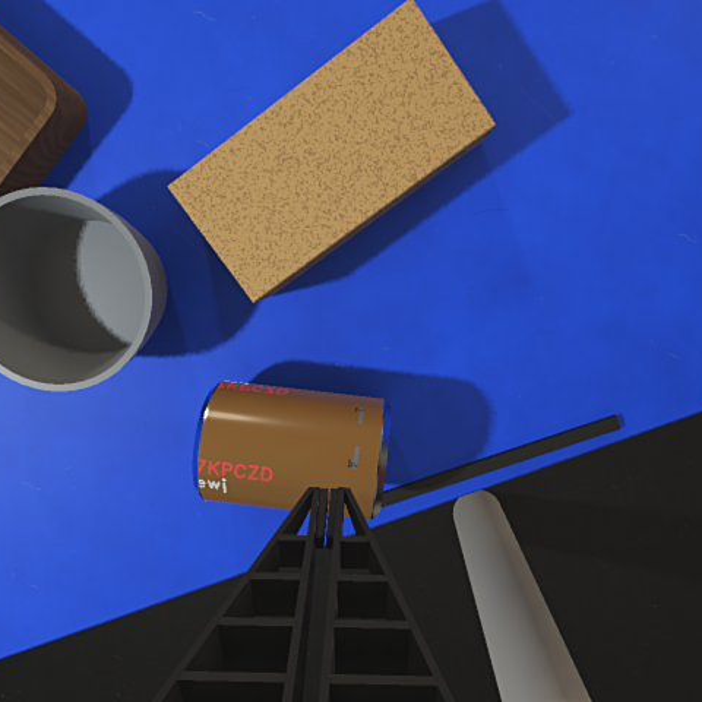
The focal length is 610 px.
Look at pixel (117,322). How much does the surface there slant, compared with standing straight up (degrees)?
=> 90°
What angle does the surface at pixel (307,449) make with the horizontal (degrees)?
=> 20°
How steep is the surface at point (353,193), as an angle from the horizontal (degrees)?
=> 0°
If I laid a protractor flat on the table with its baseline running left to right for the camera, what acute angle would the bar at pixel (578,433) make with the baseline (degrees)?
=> 20°
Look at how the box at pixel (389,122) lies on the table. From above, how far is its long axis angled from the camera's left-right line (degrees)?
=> 36°
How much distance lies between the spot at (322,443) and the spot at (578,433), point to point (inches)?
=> 7 in
